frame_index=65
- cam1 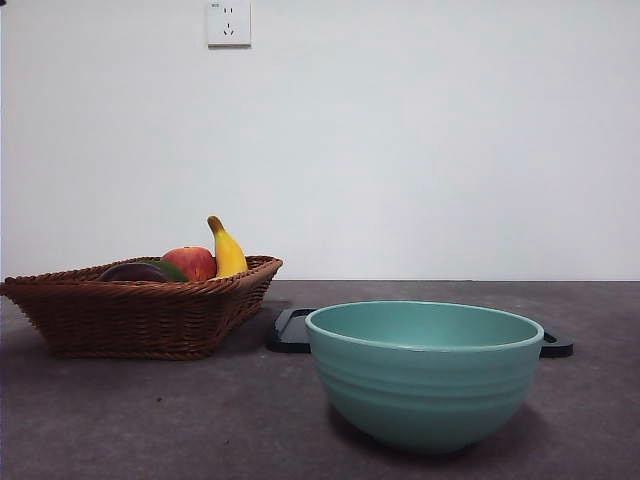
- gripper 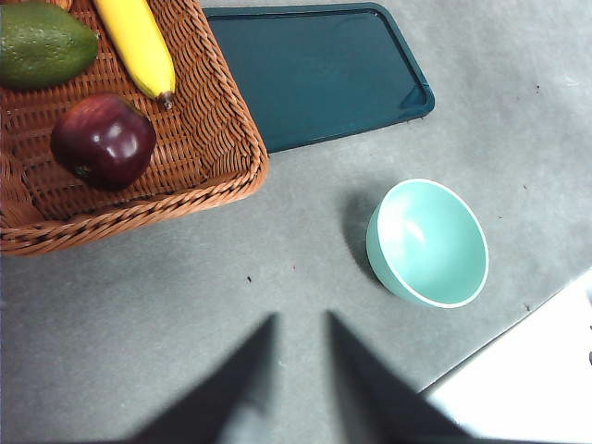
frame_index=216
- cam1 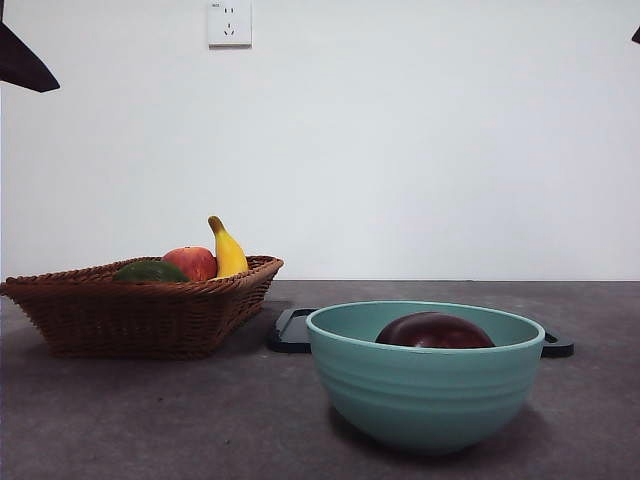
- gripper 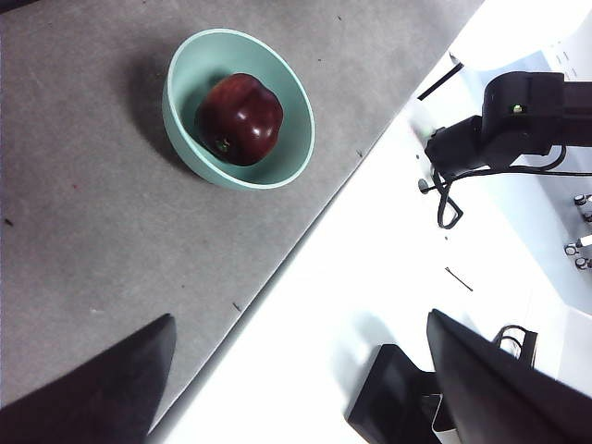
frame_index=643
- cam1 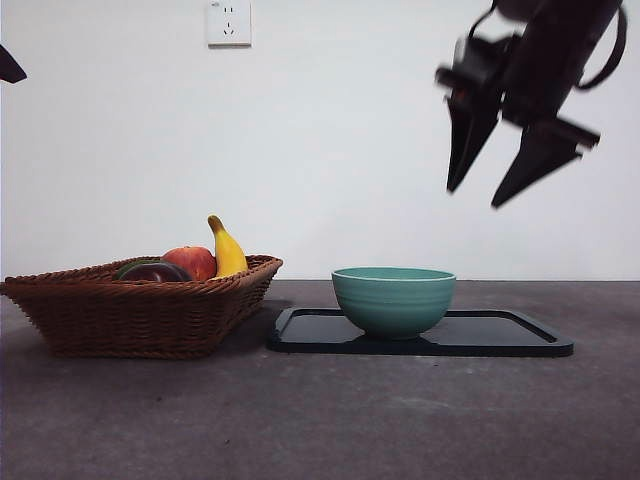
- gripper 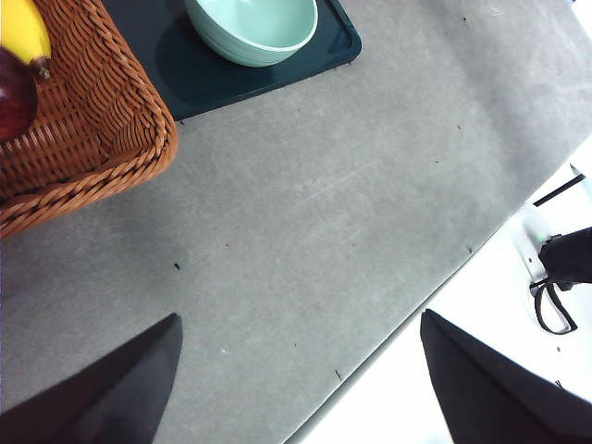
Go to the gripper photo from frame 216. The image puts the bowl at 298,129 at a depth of 35 centimeters.
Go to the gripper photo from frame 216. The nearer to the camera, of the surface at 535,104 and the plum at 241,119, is the plum at 241,119.
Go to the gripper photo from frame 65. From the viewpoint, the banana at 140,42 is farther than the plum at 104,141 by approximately 5 centimeters.
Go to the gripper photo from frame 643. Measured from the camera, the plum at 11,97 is 24 centimeters away.
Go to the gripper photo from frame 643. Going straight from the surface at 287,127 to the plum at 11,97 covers 22 centimeters.
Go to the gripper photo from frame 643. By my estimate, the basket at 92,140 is 30 centimeters from the camera.
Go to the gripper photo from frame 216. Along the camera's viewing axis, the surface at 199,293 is 31 centimeters out.
